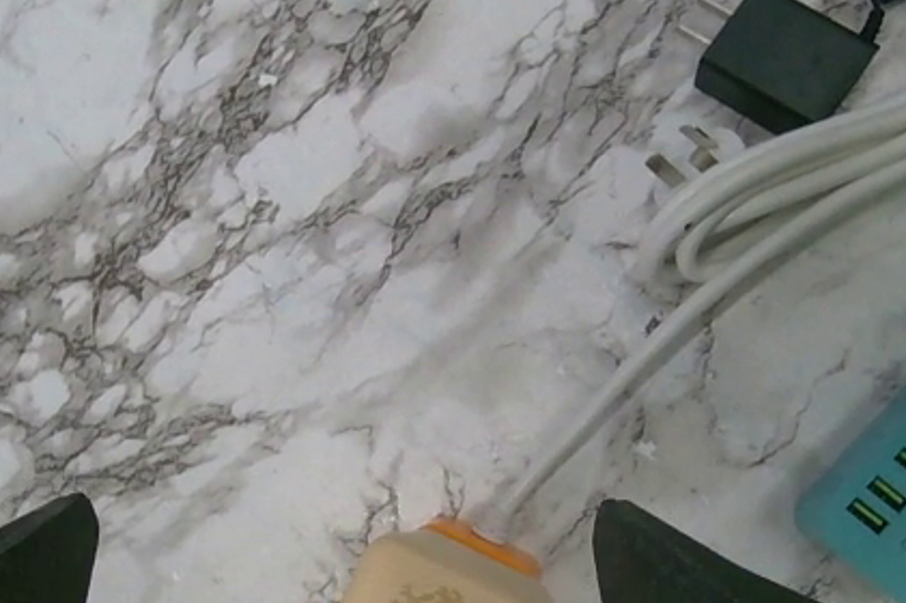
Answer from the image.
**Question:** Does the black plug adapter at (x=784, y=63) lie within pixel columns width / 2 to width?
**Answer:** yes

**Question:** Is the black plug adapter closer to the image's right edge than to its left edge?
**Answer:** yes

